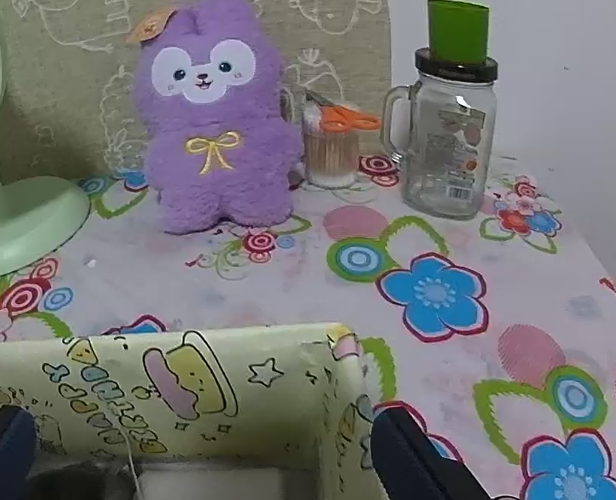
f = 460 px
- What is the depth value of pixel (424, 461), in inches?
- 3.4 in
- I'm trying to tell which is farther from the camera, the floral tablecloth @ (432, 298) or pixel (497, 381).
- the floral tablecloth @ (432, 298)
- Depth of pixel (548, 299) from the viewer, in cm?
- 32.4 cm
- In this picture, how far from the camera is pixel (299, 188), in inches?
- 17.9 in
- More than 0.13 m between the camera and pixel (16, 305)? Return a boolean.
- true
